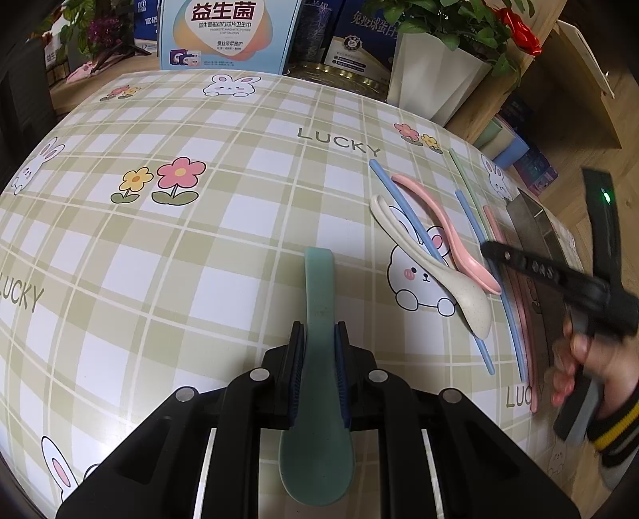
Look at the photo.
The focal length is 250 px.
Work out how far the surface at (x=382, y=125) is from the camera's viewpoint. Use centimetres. 28.7
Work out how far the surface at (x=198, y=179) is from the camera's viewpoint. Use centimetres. 16.5
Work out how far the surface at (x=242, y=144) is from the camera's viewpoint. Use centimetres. 19.6
